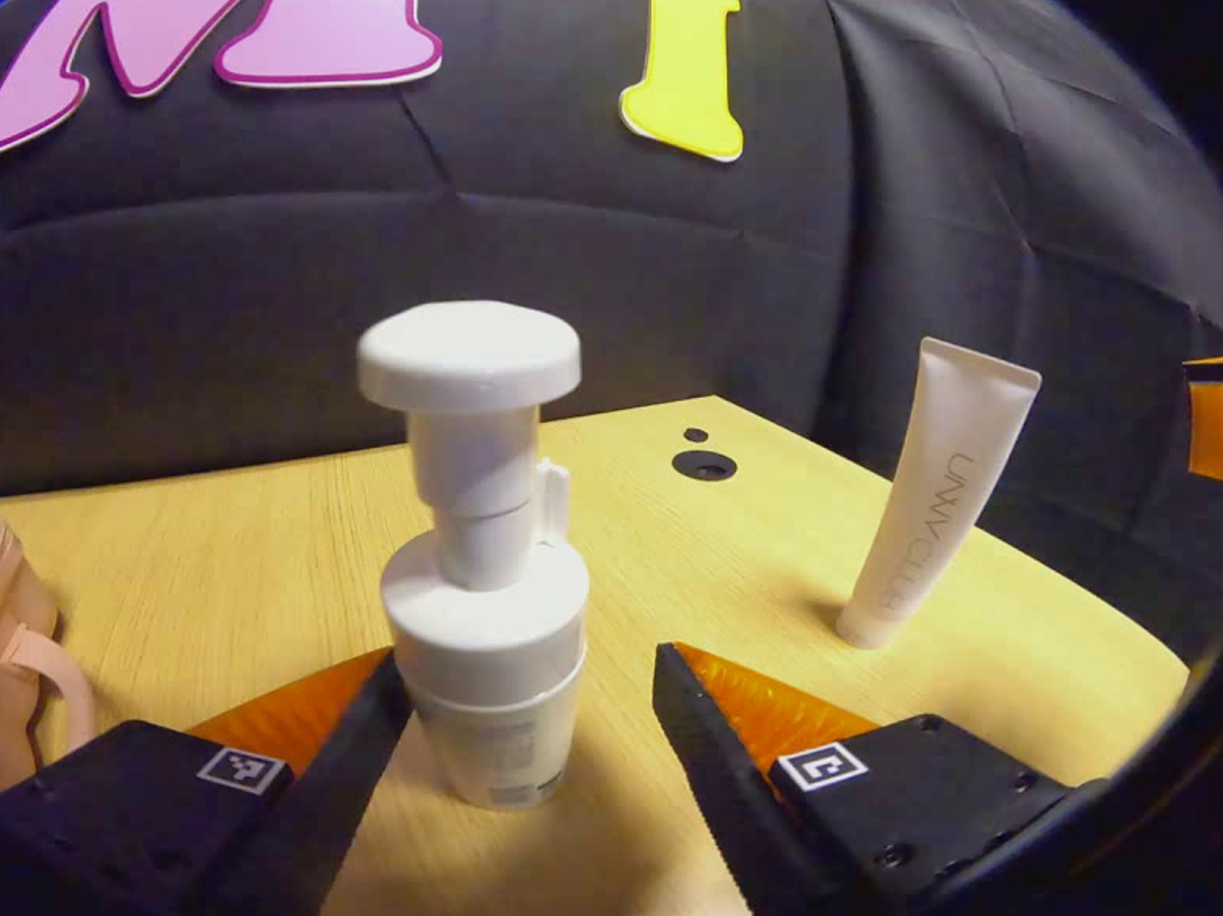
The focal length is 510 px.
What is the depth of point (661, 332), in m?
0.481
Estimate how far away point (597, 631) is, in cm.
23.6
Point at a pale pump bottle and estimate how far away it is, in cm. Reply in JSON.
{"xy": [464, 360], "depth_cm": 6.9}
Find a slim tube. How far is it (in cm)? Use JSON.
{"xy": [973, 389], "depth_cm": 14.8}
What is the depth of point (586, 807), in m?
0.138
